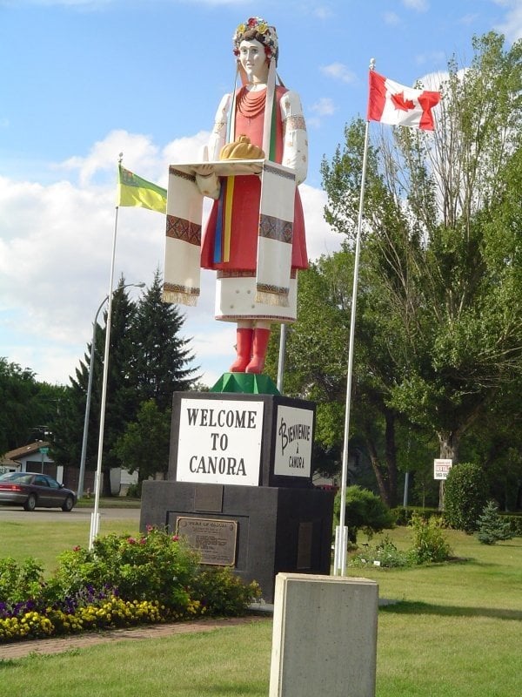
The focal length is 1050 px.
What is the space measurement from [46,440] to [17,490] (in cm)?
3242

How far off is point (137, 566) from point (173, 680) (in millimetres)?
3194

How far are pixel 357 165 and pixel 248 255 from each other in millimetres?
24800

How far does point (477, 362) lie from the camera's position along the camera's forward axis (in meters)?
34.6

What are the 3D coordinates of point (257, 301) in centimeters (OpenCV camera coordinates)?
(-4, -56, 1262)

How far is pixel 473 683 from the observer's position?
7.92 metres

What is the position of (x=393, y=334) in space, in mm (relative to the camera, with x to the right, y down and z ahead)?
(4867, -527, 38594)

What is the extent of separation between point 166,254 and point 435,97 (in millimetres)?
6332

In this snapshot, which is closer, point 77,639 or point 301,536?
point 77,639

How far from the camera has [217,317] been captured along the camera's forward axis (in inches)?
532

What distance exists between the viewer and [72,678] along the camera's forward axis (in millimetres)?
7383

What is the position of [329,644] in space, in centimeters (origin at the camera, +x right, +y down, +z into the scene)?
(37, 161, 574)

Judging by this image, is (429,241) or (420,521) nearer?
(420,521)

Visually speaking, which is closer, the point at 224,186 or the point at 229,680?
the point at 229,680

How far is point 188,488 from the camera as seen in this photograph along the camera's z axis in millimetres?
12750

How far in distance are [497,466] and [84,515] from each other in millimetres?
26098

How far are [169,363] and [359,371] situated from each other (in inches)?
692

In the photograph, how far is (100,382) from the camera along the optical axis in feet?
183

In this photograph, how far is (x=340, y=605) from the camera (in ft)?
18.9

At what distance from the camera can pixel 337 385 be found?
44750 mm

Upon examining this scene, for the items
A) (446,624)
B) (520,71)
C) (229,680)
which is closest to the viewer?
(229,680)

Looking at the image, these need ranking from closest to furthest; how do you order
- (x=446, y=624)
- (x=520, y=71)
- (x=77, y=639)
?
(x=77, y=639) → (x=446, y=624) → (x=520, y=71)

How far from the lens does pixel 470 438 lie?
49312mm
